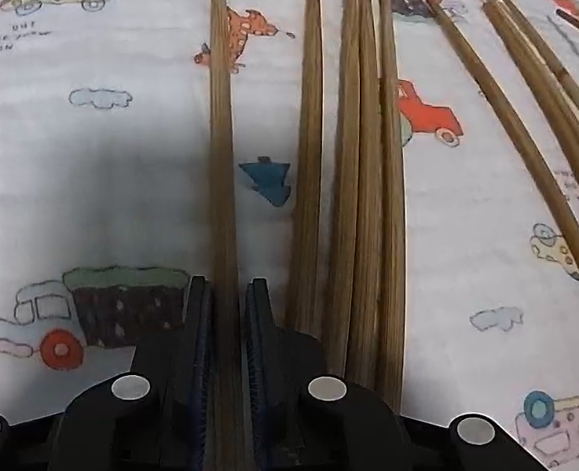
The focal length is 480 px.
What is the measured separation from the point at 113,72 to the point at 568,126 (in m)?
0.198

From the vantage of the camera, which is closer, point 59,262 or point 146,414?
point 146,414

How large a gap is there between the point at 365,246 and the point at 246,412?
0.060m

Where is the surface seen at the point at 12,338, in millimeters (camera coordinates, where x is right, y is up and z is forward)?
(-71, -29, 109)

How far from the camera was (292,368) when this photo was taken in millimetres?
87

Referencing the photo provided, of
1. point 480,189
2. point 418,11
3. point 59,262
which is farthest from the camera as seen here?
point 418,11

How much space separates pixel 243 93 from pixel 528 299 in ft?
0.409

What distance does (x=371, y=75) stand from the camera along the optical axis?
181 mm

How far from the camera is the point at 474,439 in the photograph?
0.068 meters

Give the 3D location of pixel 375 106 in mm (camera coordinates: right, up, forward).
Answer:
(33, 47, 174)

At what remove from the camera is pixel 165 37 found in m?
0.168

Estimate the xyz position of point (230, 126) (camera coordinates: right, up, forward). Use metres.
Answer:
(-0.019, 0.035, 0.154)

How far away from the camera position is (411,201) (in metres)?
0.161

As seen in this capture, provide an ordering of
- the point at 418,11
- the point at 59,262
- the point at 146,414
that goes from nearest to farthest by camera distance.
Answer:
the point at 146,414 < the point at 59,262 < the point at 418,11

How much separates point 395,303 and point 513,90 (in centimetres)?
13.1

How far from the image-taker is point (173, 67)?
0.533 ft

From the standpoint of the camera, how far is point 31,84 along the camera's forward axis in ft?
0.472

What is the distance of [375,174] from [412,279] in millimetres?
37

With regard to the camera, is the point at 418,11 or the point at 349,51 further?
the point at 418,11

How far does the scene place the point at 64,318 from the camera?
0.116 meters

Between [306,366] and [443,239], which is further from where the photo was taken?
[443,239]

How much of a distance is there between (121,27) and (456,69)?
0.146 metres

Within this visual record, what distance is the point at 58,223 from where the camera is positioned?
4.98 inches
